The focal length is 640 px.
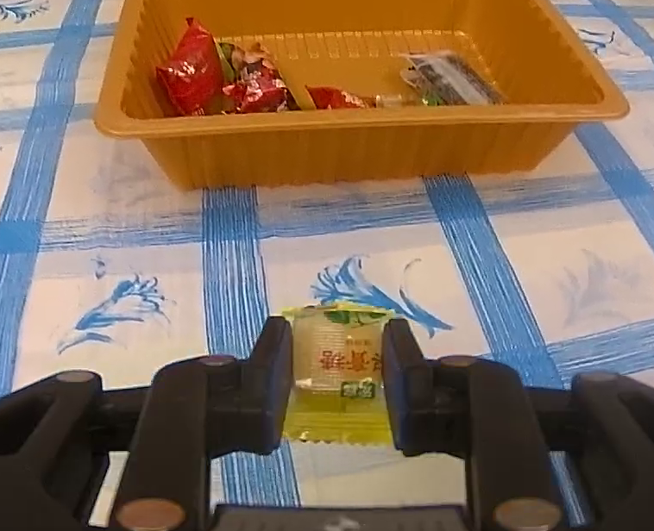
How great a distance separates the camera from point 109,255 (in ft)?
1.011

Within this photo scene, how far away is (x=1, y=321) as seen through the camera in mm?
275

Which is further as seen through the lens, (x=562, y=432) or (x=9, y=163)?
(x=9, y=163)

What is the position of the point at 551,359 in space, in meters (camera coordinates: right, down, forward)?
(0.100, 0.044, 0.277)

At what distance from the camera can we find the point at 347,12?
1.448ft

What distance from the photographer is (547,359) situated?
27.7 cm

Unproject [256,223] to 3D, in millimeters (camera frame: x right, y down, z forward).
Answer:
(-36, -21, 328)

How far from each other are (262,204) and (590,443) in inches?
10.56

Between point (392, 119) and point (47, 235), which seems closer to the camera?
point (392, 119)

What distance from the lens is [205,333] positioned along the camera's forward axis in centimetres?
28.1

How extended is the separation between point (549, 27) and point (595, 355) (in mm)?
209

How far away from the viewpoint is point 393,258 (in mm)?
316

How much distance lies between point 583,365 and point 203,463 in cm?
23.8

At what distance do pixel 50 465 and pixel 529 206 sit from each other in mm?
314

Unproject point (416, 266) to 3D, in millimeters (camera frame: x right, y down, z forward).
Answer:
(43, 1, 313)

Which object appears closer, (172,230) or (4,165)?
(172,230)

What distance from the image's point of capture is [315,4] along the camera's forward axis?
0.435 m

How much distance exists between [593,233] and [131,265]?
0.793 ft

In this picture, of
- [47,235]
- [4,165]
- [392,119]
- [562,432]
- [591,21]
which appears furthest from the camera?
[591,21]

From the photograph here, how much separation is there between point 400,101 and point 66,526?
0.347 metres

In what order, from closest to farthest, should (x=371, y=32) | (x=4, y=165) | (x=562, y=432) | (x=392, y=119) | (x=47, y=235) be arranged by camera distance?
(x=562, y=432) → (x=392, y=119) → (x=47, y=235) → (x=4, y=165) → (x=371, y=32)

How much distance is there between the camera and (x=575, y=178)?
361 millimetres

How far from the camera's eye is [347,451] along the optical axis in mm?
246
